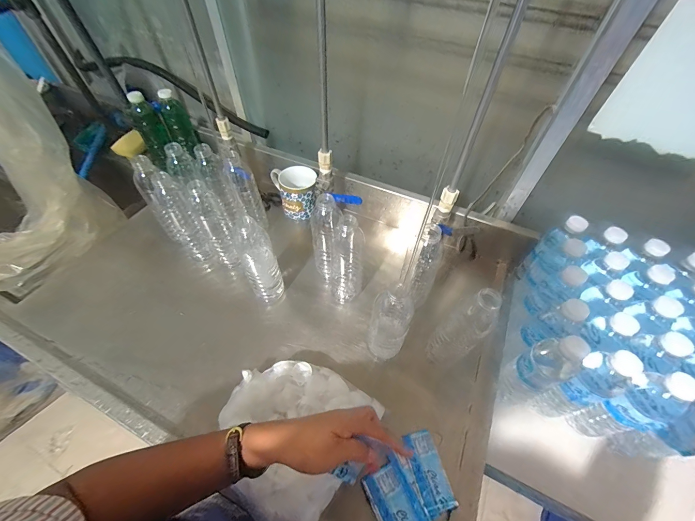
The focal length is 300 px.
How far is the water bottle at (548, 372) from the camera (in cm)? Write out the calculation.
Edges: (496, 394), (589, 346)
Actual size ≈ 16.6 cm
Size in the image = √((589 − 496)² + (394 − 346)²) = 105 px
Distance = focal length × actual size ÷ size in the image = 300 × 16.6 ÷ 105 = 47.4 cm
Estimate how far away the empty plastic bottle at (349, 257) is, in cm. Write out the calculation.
Edges: (350, 212), (343, 304)
Actual size ≈ 17.9 cm
Size in the image = √((350 − 343)² + (304 − 212)²) = 92 px
Distance = focal length × actual size ÷ size in the image = 300 × 17.9 ÷ 92 = 58.4 cm
